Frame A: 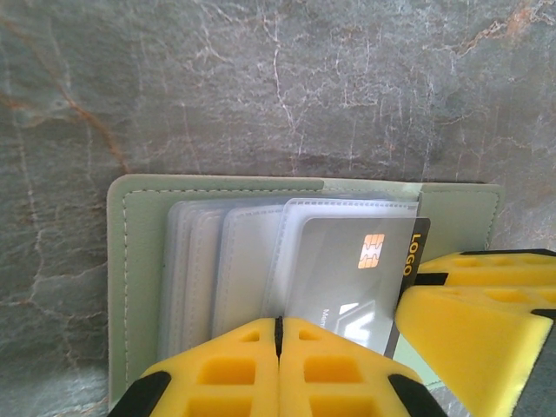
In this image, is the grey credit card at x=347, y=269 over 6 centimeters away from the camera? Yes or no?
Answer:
Yes.
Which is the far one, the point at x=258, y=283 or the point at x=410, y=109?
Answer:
The point at x=410, y=109.
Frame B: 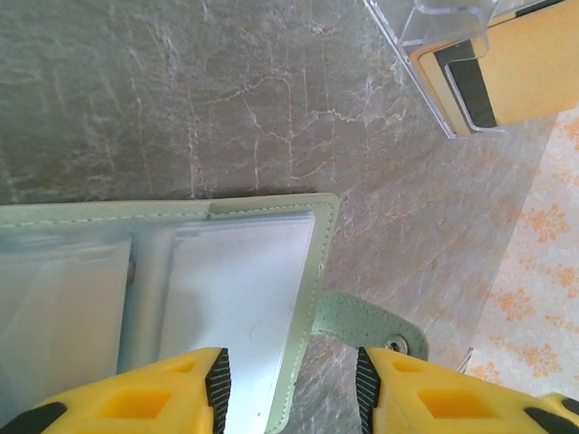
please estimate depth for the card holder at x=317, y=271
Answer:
~14.5 centimeters.
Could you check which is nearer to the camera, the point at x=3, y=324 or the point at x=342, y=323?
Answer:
The point at x=3, y=324.
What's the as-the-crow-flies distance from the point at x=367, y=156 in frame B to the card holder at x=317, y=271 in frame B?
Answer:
~5.1 centimeters.
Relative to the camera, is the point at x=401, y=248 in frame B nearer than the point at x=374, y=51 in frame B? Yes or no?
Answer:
No.
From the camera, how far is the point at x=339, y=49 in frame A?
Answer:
~9.3 centimeters.
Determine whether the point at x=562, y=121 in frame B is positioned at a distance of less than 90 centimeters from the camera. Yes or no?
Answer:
Yes.
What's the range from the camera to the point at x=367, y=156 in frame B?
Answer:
~15.5 centimeters.
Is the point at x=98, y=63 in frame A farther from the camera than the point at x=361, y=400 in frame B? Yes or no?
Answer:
No.
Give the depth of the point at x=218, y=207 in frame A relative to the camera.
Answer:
~8.3 centimeters.
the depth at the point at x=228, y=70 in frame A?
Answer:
~8.0 centimeters.
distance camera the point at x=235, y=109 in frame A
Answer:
~8.4 centimeters.
